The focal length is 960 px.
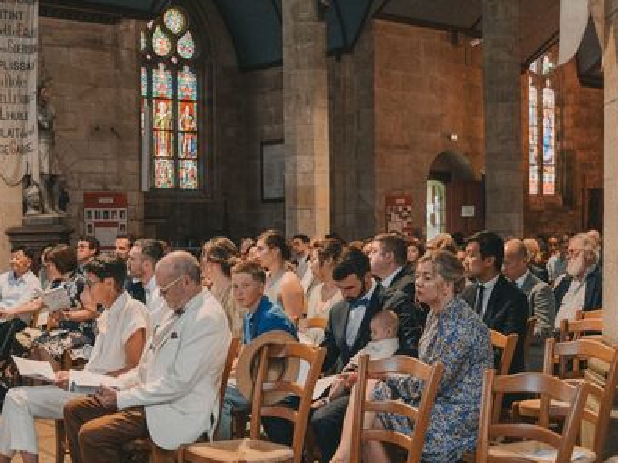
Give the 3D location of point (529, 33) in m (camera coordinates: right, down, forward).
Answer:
(4.97, -4.45, 22.20)

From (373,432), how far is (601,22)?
2510 millimetres

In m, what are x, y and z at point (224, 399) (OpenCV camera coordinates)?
(-0.45, 0.90, 5.05)

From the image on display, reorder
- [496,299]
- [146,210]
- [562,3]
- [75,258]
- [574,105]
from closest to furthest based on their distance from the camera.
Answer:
[562,3]
[496,299]
[75,258]
[146,210]
[574,105]

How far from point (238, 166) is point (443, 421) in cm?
1753

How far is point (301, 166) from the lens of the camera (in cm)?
1375

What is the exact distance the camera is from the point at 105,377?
4.90 metres

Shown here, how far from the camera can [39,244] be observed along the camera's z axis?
1062cm

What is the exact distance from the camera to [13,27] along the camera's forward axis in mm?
8654

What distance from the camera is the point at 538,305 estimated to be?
7.21 m

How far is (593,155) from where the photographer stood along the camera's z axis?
25849 millimetres

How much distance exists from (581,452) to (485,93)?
13162 millimetres

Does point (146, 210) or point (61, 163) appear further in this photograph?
point (146, 210)

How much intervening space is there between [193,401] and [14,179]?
5016 mm

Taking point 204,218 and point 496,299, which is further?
point 204,218

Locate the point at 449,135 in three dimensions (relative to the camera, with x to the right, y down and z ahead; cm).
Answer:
(307, -210, 2130)

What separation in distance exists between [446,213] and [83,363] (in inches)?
630

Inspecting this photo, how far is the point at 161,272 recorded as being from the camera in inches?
182

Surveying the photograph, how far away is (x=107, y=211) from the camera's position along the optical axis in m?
16.0

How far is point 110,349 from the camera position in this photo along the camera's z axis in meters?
5.21

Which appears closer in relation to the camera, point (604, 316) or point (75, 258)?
point (604, 316)

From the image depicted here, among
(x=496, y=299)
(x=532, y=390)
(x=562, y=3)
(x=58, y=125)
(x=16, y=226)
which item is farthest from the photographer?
(x=58, y=125)

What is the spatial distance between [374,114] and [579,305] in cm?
1224
